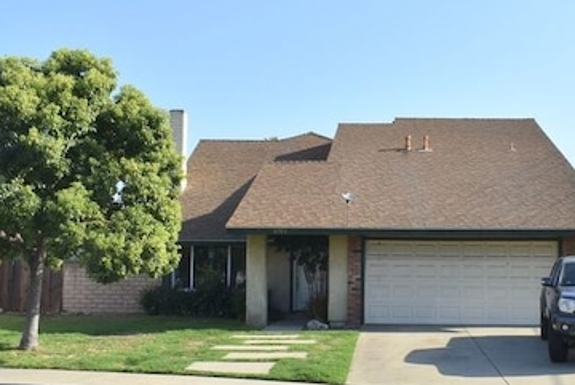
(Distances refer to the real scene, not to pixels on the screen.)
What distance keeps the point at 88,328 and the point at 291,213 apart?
580cm

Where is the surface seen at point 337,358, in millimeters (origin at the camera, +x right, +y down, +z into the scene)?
(913, 3012, 14663)

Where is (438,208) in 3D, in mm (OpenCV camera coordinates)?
(3953, 417, 21050)

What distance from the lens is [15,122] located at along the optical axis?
1464cm

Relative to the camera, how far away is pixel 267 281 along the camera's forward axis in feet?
76.8

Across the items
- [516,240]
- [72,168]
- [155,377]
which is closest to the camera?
[155,377]

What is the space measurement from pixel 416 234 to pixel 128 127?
318 inches

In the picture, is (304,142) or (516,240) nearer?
(516,240)

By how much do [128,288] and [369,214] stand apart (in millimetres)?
8782

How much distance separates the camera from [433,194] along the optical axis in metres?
22.0

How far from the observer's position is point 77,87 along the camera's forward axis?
15895 mm

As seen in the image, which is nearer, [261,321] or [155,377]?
[155,377]

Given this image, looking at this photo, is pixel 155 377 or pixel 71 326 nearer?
pixel 155 377

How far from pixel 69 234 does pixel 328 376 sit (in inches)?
208

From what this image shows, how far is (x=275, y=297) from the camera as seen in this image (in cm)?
2493

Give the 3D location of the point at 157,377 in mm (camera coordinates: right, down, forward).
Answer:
(-2073, 2975, 13252)

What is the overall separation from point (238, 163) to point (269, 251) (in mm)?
5385

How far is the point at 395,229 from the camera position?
20174mm

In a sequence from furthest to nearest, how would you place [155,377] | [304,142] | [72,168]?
[304,142], [72,168], [155,377]

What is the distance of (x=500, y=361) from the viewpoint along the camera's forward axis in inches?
557

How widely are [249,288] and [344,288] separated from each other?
2480 mm

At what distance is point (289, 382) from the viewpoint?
1262 centimetres

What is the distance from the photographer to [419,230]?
794 inches
